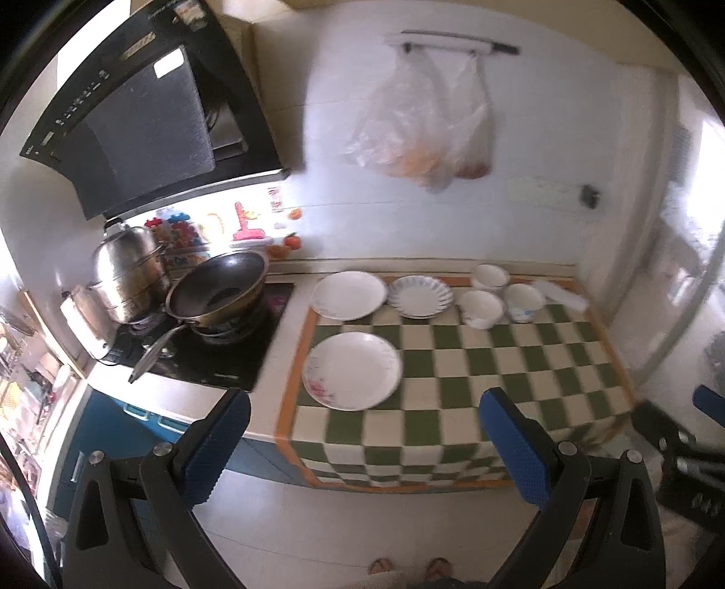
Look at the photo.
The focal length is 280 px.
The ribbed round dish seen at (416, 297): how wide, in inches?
My estimate is 7.1 inches.
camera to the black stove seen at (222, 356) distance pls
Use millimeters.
639 millimeters from the camera.
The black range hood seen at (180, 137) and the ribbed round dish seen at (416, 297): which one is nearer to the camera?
Pretty sure it's the black range hood.
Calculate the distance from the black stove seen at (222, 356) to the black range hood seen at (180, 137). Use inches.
Approximately 21.1 inches.
